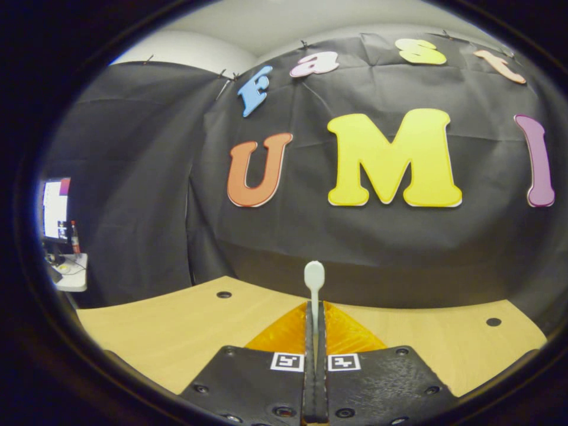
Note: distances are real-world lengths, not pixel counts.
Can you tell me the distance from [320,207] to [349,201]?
0.298ft

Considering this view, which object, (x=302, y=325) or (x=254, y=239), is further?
(x=254, y=239)

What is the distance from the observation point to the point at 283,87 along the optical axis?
2.346 feet

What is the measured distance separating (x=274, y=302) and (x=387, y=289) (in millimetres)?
366

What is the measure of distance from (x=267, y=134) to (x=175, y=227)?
65.2 cm

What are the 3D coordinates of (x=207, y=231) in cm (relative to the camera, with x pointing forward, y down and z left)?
(86.5, 9.4, 37.2)

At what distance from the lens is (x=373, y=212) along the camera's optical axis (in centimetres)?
46.7

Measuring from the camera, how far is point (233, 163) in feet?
2.728

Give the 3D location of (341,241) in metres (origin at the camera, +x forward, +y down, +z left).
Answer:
(0.516, 0.091, -0.162)

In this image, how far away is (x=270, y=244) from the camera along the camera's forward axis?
0.659 metres

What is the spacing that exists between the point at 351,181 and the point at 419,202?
0.202 metres

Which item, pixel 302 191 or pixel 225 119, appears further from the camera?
pixel 225 119

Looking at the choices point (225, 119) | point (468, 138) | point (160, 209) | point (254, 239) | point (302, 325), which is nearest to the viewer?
point (302, 325)

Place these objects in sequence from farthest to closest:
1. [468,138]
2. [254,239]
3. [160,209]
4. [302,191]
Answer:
[160,209]
[254,239]
[302,191]
[468,138]

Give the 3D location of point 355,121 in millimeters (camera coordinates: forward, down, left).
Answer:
(499, -326, -208)

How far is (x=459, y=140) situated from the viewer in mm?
302

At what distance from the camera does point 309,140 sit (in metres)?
0.607

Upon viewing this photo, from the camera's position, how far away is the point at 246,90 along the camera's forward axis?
889mm

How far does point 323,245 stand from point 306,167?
0.289 metres

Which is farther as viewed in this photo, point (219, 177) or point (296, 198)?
point (219, 177)

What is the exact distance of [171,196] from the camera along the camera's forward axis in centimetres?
83.2

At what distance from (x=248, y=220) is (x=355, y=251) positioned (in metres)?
0.425

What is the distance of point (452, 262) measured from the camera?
32.9cm
